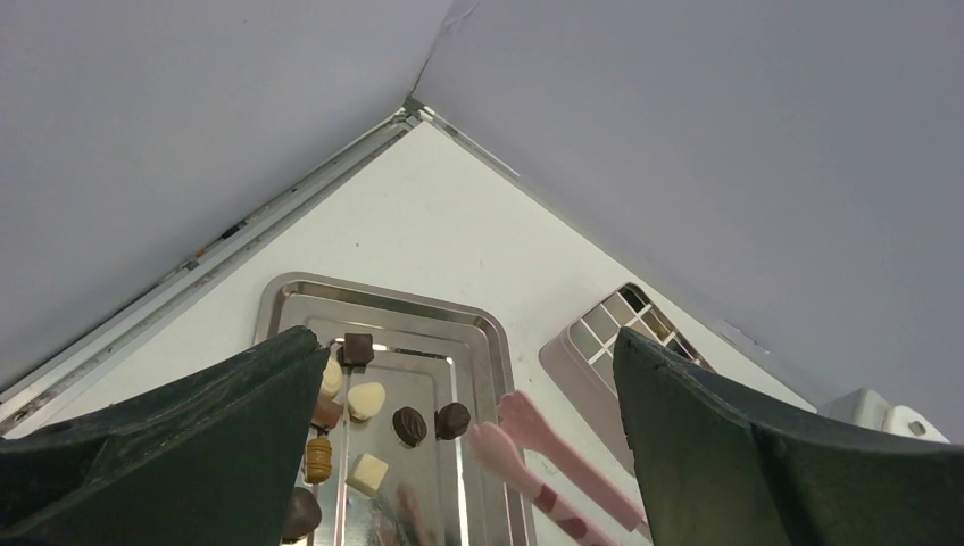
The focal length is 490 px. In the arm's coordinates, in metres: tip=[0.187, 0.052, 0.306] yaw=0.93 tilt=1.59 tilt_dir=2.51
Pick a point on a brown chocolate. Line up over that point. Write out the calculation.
Brown chocolate: at (302, 518)
Going straight down, the gripper lands at: (282, 541)
Gap right in the image ≈ 0.007 m
Gap up in the image ≈ 0.012 m
Image right, in the arm's axes = (cos(yaw), sin(yaw)) = (cos(0.93), sin(0.93)) = (0.598, 0.802)
Image up, in the arm's axes = (-sin(yaw), cos(yaw)) = (-0.802, 0.598)
Move = gap right × image right + gap up × image up = 0.007 × (0.598, 0.802) + 0.012 × (-0.802, 0.598) = (-0.005, 0.013) m
Goal = tip + move = (0.187, 0.052) + (-0.005, 0.013) = (0.182, 0.065) m
Distance to move = √((-0.005)² + 0.013²) = 0.014 m
Lined up to begin with (within 0.02 m)? 0.014 < 0.02, so yes
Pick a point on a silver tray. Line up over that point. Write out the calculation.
Silver tray: at (443, 505)
Going straight down, the gripper lands at: (282, 541)
Gap right in the image ≈ 0.126 m
Gap up in the image ≈ 0.042 m
Image right, in the arm's axes = (cos(yaw), sin(yaw)) = (cos(0.93), sin(0.93)) = (0.598, 0.802)
Image up, in the arm's axes = (-sin(yaw), cos(yaw)) = (-0.802, 0.598)
Move = gap right × image right + gap up × image up = 0.126 × (0.598, 0.802) + 0.042 × (-0.802, 0.598) = (0.042, 0.126) m
Goal = tip + move = (0.187, 0.052) + (0.042, 0.126) = (0.229, 0.178) m
Distance to move = √(0.042² + 0.126²) = 0.133 m
Lined up to begin with (within 0.02 m)? 0.133 ≥ 0.02, so no
